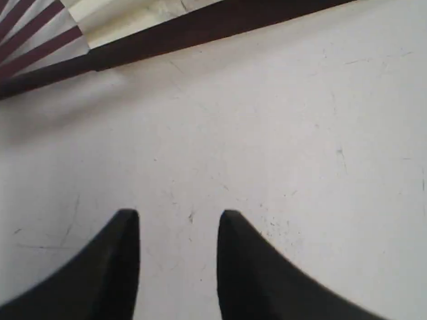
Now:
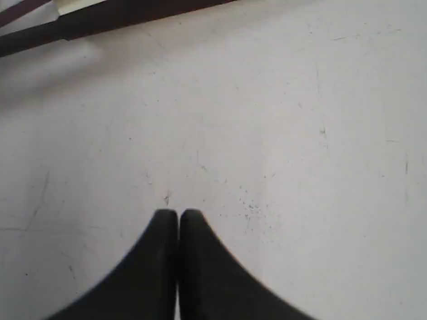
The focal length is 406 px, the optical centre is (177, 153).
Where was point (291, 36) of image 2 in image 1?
[306, 61]
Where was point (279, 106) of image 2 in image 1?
[296, 127]
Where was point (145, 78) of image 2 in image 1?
[168, 103]
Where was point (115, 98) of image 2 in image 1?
[141, 123]
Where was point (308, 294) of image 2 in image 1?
hidden
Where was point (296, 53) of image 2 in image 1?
[312, 77]
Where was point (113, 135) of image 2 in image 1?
[140, 157]
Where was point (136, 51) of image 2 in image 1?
[160, 78]
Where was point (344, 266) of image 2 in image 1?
[365, 281]
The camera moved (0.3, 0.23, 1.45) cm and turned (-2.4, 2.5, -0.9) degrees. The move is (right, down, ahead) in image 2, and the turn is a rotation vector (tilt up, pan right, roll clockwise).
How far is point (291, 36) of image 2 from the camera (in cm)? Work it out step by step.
In image 1: (306, 61)
Lens distortion: small
Without the rotation = (306, 61) rotated by (2.4, -2.5, 0.9) degrees = (290, 46)
Parallax in y = 46 - 36 = 10 px
Pixels from centre = 46 - 153 = -107 px
Depth = (focal length · move down - pixels from centre · move ahead) / parallax = (406 · 0.23 - (-107) · 1.45) / 10 = (93.38 - (-155.15)) / 10 = 248.53 / 10 = 24.9 cm
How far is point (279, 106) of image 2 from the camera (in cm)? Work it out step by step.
In image 1: (296, 127)
Lens distortion: small
Without the rotation = (296, 127) rotated by (2.4, -2.5, 0.9) degrees = (278, 112)
Parallax in y = 112 - 106 = 6 px, too small to triangulate
Estimated depth ≈ 24.5 cm
